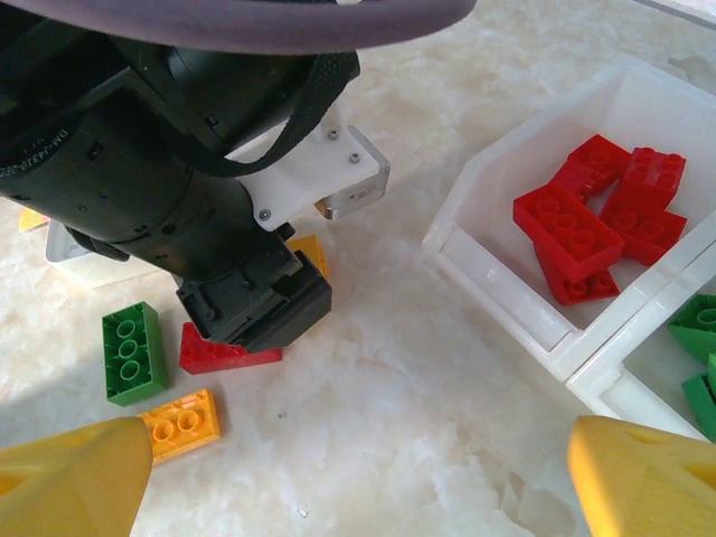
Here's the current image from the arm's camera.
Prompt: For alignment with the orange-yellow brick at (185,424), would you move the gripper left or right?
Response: left

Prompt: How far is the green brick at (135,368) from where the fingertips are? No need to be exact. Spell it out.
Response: twenty-five centimetres

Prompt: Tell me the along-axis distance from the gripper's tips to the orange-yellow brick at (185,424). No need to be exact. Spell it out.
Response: fourteen centimetres

